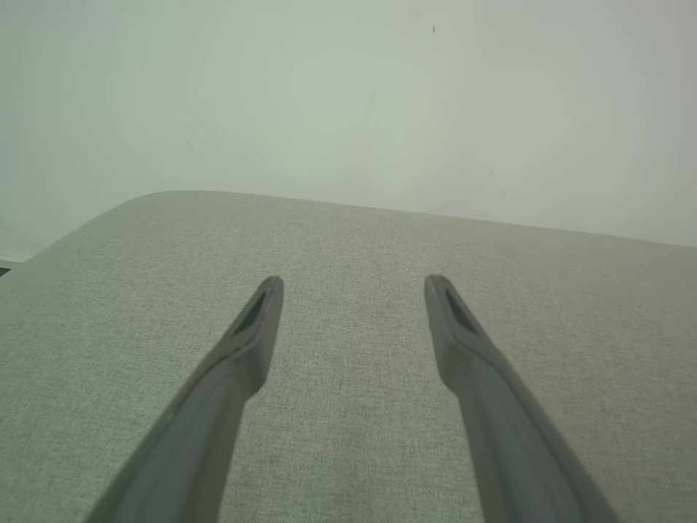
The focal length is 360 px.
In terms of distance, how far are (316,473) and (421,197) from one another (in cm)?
57.5

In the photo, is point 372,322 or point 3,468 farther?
point 372,322

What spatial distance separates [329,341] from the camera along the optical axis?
25.5 cm

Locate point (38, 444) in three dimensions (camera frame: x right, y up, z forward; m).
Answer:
(-0.170, -0.100, 0.181)

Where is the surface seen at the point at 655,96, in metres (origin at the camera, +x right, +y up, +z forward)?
(0.518, 0.279, 0.581)

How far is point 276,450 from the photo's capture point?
190 millimetres

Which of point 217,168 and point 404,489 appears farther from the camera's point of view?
point 217,168

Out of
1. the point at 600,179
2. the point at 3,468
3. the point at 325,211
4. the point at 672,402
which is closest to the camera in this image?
the point at 3,468

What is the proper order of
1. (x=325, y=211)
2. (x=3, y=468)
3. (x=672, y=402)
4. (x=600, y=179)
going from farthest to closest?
(x=600, y=179) → (x=325, y=211) → (x=672, y=402) → (x=3, y=468)

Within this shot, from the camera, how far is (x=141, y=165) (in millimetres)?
673

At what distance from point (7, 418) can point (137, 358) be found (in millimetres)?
74

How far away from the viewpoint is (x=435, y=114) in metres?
0.61

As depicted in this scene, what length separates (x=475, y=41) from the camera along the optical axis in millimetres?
563

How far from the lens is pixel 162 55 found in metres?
0.59

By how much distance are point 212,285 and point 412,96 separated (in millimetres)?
480

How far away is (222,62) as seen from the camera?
1.935 feet

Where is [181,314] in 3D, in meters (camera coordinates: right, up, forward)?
(-0.129, -0.041, 0.271)

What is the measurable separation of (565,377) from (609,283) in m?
0.17

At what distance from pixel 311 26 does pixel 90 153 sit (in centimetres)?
47.5

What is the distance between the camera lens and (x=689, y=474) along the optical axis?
0.20 meters

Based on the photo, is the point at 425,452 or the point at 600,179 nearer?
the point at 425,452

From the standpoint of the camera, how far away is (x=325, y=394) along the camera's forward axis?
220 millimetres

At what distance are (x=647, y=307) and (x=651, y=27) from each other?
1.636 ft
